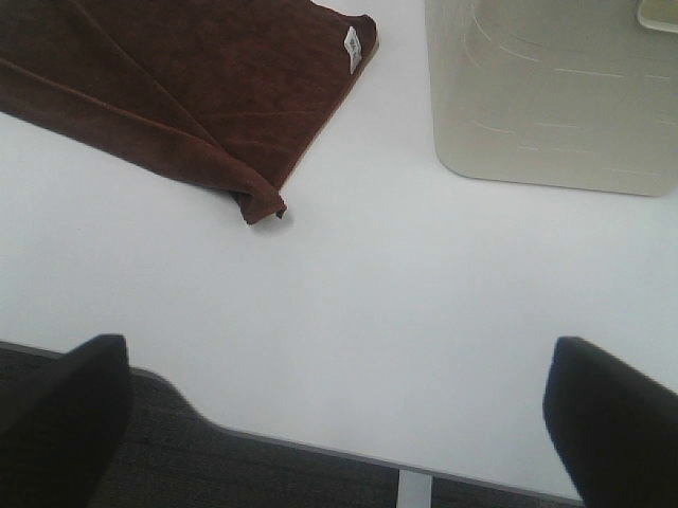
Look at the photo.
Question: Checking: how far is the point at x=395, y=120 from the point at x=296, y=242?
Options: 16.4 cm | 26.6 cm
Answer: 16.4 cm

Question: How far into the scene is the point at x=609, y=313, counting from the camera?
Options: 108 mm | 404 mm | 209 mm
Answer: 404 mm

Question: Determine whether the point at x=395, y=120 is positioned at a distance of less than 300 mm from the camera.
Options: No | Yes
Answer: No

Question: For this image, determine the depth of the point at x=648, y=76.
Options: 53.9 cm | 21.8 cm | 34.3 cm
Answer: 34.3 cm

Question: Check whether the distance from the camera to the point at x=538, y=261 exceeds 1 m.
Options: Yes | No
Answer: No

